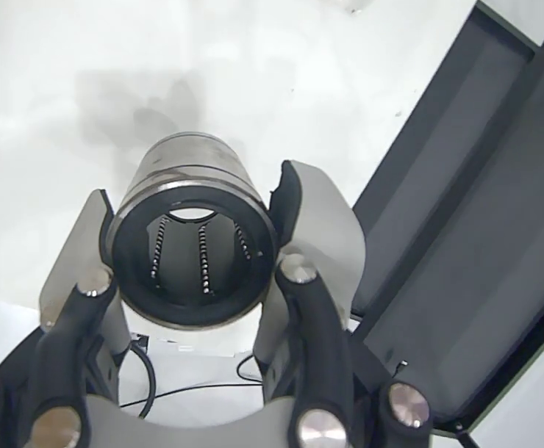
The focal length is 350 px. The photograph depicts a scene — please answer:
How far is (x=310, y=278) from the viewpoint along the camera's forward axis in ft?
0.299

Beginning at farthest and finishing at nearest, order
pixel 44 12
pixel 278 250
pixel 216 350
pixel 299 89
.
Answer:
pixel 216 350, pixel 299 89, pixel 44 12, pixel 278 250

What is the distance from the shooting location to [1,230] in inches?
7.26

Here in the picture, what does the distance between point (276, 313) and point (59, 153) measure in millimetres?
156

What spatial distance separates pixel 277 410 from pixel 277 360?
0.023 meters

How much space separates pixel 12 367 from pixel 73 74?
0.146 m

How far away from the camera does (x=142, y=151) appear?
0.187 metres

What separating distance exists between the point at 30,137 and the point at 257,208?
0.148 metres

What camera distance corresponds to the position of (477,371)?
0.741 m

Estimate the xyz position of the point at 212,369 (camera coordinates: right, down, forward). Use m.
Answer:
(-0.189, 0.452, 1.096)

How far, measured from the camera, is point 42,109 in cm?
16.1

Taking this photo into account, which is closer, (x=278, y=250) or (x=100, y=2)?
(x=278, y=250)

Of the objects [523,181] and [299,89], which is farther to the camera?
[523,181]

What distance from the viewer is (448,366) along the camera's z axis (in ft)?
2.301

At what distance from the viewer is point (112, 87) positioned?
16.7cm

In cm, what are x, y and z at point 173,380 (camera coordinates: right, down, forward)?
(-30.4, 48.0, 106.5)

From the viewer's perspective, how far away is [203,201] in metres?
0.097

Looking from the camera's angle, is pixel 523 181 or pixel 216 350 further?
pixel 523 181

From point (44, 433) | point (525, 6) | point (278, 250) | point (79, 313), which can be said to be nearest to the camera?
point (44, 433)

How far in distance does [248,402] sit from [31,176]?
1187 mm

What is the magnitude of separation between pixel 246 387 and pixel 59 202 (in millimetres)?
1119

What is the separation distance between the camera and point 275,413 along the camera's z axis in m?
0.067

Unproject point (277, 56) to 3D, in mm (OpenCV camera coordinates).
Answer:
(2, -89, 185)
